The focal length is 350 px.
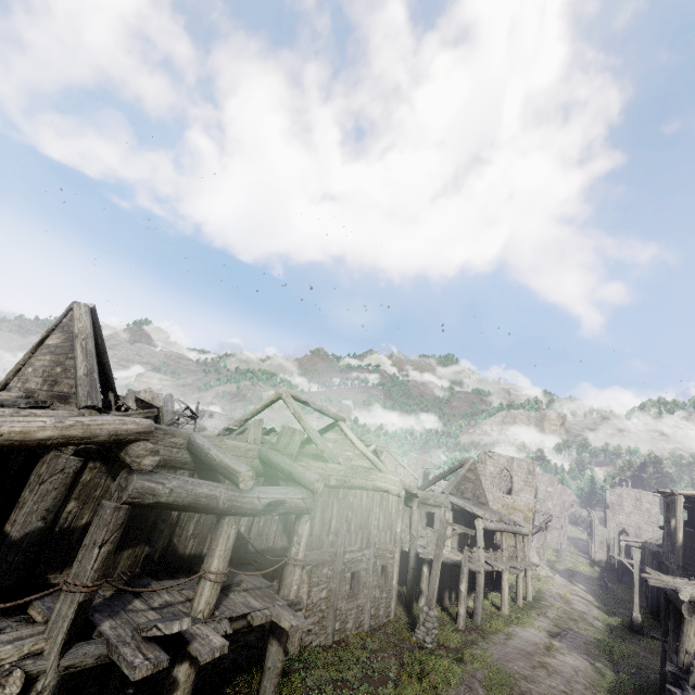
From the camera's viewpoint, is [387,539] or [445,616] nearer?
[387,539]

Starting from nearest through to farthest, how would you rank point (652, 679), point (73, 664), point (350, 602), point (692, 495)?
point (73, 664) < point (350, 602) < point (652, 679) < point (692, 495)

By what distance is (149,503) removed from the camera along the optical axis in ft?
18.7

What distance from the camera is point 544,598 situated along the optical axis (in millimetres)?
28062

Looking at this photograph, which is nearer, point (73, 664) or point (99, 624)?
point (73, 664)

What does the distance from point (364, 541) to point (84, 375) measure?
11949 millimetres

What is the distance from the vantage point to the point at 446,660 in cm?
1282

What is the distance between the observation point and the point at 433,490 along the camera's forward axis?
45375 millimetres

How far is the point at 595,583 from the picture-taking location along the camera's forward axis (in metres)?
38.1

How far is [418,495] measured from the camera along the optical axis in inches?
738

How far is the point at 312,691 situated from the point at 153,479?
8.16 m

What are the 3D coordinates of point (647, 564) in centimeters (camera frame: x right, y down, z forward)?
(3146, 2270, 3641)

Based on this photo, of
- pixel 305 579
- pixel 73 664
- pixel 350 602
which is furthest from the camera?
pixel 350 602

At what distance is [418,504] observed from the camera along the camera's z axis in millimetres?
23531

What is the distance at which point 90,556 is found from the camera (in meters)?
5.00

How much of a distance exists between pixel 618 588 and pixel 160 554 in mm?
51361

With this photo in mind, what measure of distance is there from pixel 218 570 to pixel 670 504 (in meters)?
38.0

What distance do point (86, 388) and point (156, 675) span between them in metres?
6.49

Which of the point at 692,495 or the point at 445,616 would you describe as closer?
the point at 445,616

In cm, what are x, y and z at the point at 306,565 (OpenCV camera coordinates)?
(-135, 722, 1152)

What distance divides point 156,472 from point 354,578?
11315mm

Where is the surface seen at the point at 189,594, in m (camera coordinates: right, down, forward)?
(-3.20, 5.00, 7.03)

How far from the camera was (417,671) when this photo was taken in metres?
11.4
